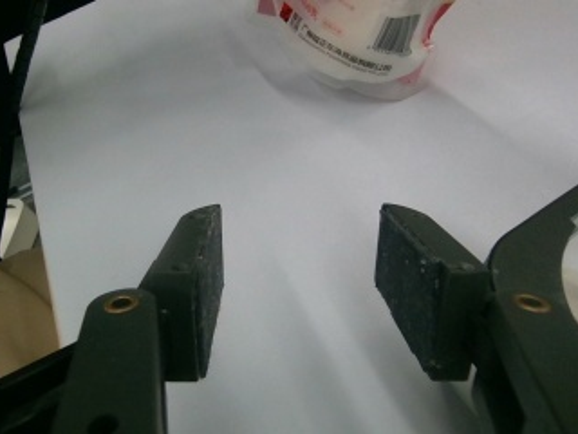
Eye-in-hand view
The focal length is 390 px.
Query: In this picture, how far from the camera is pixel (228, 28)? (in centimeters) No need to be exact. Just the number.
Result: 33
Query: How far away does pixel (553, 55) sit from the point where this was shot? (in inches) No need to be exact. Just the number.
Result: 10
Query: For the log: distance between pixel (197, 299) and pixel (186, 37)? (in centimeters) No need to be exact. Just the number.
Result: 32
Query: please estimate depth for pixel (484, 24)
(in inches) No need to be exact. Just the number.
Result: 11
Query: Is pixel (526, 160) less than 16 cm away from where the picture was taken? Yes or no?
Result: No.
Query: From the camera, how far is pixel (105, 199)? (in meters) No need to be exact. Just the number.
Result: 0.25
